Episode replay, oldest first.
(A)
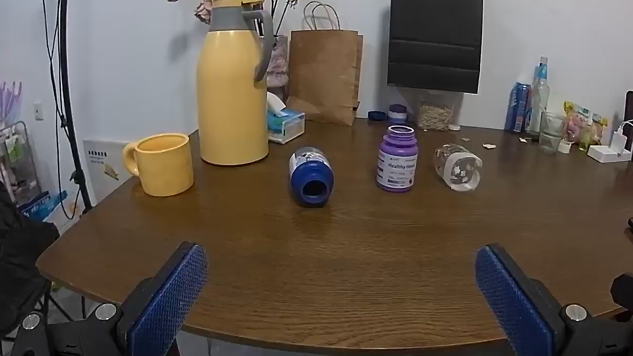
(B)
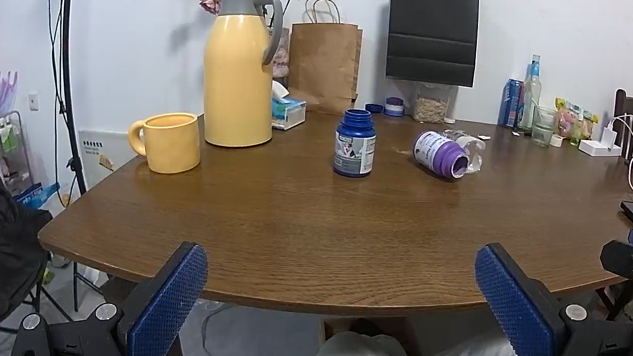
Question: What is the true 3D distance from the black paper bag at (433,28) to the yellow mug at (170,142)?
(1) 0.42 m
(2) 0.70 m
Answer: 2

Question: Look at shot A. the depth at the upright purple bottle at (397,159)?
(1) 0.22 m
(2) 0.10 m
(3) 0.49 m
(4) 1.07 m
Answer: 3

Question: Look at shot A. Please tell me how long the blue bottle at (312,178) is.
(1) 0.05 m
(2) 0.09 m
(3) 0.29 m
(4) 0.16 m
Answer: 2

